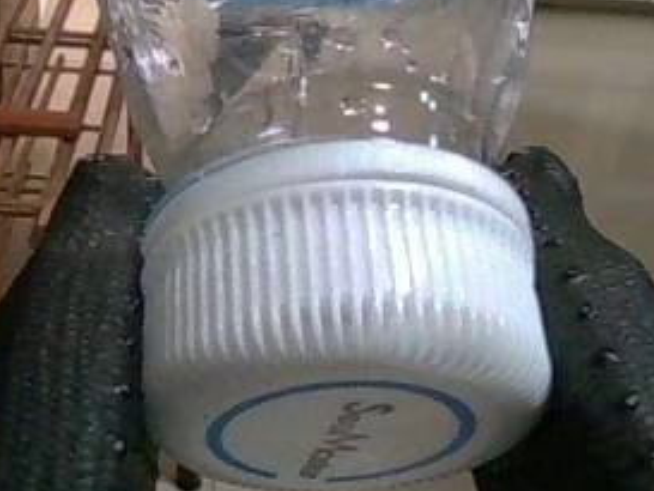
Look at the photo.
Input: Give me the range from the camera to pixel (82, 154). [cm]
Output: Looks like 72.7 cm.
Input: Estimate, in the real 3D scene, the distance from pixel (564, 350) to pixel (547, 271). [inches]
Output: Looks like 0.3 in.
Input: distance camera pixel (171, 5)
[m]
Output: Somewhere near 0.091 m.
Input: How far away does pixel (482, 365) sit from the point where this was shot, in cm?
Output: That's 6.6 cm.
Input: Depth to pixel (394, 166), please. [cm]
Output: About 6.7 cm from the camera.
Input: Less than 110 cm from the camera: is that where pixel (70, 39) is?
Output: yes
